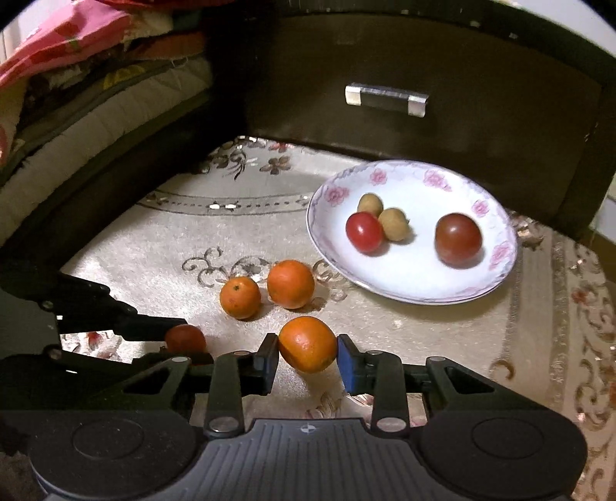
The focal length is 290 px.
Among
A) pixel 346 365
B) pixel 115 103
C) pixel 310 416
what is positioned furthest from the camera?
pixel 115 103

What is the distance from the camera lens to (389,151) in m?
0.307

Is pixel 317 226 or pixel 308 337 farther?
pixel 317 226

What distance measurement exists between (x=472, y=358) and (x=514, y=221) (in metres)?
0.172

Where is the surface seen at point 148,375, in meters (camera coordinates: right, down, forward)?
(-0.044, 0.029, 0.066)

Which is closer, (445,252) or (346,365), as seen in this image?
(346,365)

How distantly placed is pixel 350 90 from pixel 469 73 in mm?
127

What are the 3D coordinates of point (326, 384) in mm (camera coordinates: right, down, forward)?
(10, 71, 169)

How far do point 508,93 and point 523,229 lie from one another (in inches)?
5.56

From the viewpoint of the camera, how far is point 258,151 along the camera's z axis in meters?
0.369

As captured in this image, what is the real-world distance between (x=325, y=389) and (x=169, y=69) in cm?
42.9

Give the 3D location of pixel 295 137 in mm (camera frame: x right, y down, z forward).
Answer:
(-19, -185, 364)

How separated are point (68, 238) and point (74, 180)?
0.234ft

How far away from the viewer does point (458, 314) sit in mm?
191

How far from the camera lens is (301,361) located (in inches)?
4.84

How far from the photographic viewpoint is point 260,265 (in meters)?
0.240

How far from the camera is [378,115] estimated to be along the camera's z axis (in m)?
0.281

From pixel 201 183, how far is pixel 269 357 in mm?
302

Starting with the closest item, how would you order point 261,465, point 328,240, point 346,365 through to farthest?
point 261,465, point 346,365, point 328,240

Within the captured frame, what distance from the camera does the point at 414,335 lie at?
0.185 meters

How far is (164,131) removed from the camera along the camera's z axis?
1.100 ft

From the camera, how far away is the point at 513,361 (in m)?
0.158

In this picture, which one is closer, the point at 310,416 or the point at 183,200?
the point at 310,416
